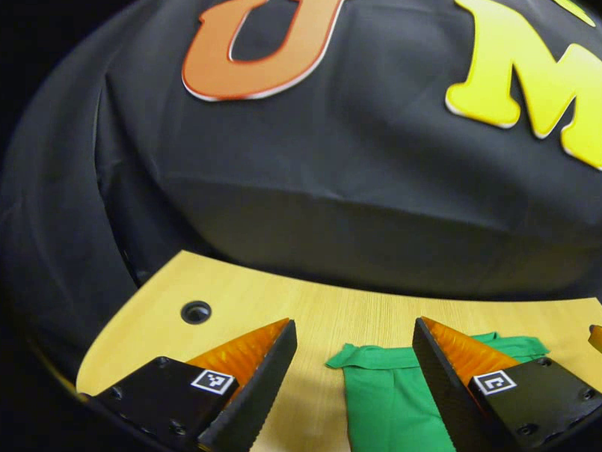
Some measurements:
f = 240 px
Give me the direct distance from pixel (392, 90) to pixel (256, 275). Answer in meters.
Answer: 0.400 m
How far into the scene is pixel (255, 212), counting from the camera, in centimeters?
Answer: 38.5 cm
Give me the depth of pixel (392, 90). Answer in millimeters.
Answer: 242 mm
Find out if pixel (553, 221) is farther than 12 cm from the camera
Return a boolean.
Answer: True
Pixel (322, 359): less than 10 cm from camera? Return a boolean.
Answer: False
